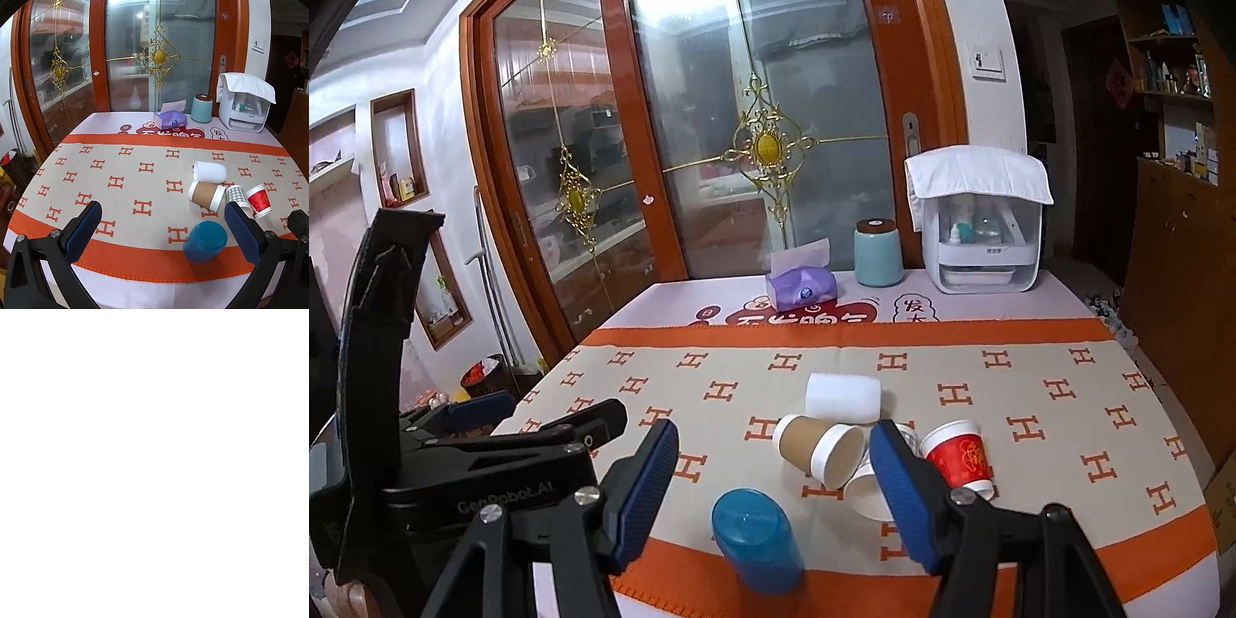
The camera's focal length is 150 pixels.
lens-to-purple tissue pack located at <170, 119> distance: 64.3 centimeters.
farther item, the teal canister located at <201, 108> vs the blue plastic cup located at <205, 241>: The teal canister.
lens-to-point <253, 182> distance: 40.1 centimeters.
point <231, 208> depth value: 9.4 centimeters.
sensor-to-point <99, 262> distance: 23.3 centimeters.
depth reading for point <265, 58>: 51.9 centimeters.
